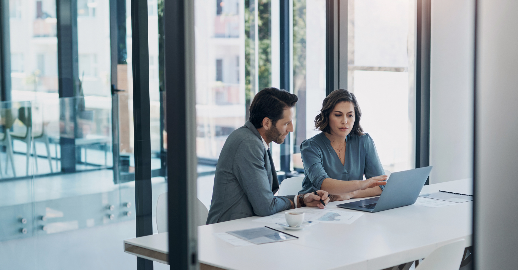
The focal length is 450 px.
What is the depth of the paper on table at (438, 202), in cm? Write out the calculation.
Endpoints: (417, 198), (455, 204)
Physical size: about 22.2 cm
Size in pixels = sqrt((455 - 417)^2 + (204 - 198)^2) = 38 px
Distance = focal length * physical size / size in pixels = 450 * 22.2 / 38 = 262.9 cm
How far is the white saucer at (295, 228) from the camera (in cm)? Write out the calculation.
Endpoints: (279, 225), (317, 222)
Physical size: about 17.3 cm
Size in pixels = sqrt((317 - 279)^2 + (225 - 222)^2) = 38 px
Distance = focal length * physical size / size in pixels = 450 * 17.3 / 38 = 204.9 cm
